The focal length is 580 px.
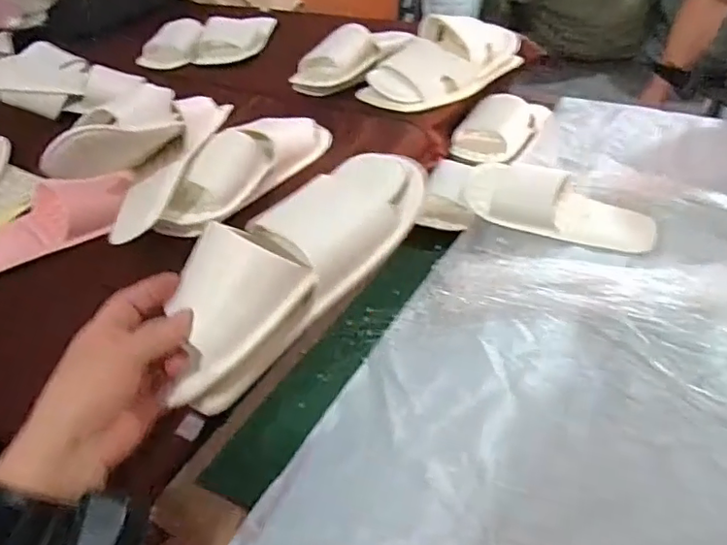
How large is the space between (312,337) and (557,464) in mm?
270

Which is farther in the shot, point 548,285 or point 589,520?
point 548,285

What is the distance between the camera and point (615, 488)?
1.540ft

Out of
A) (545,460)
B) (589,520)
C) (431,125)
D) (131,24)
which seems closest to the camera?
(589,520)

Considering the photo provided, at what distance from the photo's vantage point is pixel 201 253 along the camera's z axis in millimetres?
409

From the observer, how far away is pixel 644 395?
53.8cm

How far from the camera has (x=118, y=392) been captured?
0.35 m

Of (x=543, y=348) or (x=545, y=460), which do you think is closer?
(x=545, y=460)

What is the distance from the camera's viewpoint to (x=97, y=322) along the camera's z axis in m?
0.38

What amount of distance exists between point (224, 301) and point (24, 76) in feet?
2.27

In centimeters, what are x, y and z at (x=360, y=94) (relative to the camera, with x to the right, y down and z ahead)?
(-0.4, -25.3, 83.1)

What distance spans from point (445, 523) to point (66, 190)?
48.4 cm

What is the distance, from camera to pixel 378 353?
0.60 metres

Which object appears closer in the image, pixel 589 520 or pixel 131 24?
pixel 589 520

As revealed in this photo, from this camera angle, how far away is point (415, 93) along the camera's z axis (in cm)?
80.1

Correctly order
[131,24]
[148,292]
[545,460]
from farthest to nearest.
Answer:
1. [131,24]
2. [545,460]
3. [148,292]

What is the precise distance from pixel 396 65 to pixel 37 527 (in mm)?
704

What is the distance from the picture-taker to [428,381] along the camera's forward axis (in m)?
0.58

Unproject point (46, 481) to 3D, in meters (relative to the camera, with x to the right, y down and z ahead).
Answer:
(-0.171, 0.112, 0.314)

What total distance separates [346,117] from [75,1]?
835 mm

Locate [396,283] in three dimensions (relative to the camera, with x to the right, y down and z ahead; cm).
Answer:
(3.8, 1.3, 67.6)

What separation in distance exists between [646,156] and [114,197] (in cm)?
74.2

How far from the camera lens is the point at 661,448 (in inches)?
19.34
